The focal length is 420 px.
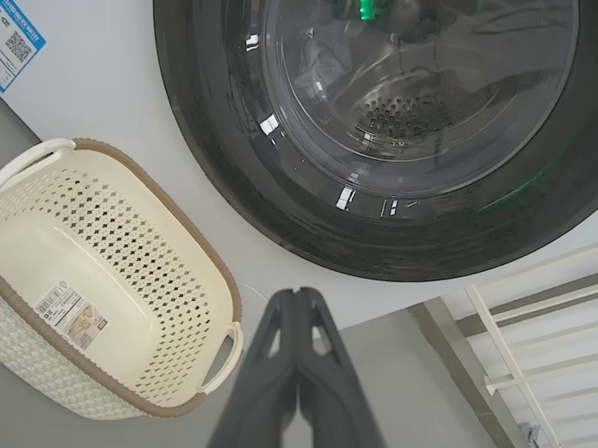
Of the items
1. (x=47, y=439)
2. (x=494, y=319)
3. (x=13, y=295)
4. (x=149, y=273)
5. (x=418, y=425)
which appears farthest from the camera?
(x=494, y=319)

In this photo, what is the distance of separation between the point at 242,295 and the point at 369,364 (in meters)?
0.58

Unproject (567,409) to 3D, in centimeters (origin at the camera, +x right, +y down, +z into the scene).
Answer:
(100.8, 70.1, 151.9)

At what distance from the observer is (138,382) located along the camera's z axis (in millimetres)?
490

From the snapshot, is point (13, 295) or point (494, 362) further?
point (494, 362)

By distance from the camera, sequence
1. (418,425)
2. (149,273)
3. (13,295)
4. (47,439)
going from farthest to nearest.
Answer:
(418,425), (149,273), (47,439), (13,295)

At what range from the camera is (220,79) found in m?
0.40

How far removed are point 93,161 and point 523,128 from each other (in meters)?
0.45

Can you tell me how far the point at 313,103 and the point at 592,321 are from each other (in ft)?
4.61

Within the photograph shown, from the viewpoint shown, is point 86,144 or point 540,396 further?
point 540,396

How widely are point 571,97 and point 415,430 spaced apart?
1.02 m

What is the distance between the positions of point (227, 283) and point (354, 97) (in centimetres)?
27.5

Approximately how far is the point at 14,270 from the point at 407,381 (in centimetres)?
107.1

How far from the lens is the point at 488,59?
1.268 feet

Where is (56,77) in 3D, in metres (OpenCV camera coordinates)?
(-0.270, -0.163, 0.464)

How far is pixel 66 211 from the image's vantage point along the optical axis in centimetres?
50.1

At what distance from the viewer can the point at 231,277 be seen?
0.54 m

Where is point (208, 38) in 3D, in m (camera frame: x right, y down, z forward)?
(-0.083, -0.170, 0.383)

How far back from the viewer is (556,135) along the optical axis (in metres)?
0.37

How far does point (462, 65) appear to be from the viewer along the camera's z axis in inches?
15.54

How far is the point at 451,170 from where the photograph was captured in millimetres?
435

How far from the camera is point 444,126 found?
0.42 m

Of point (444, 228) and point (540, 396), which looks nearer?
point (444, 228)
